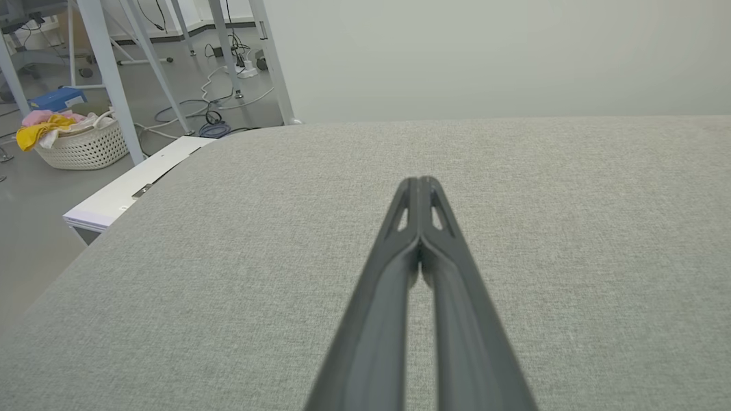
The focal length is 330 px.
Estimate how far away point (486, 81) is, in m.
0.669
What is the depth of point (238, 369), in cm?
20.7
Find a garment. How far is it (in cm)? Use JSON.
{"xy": [33, 136], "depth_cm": 100.5}
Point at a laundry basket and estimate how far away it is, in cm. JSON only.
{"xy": [87, 150], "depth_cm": 107.7}
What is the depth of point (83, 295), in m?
0.265
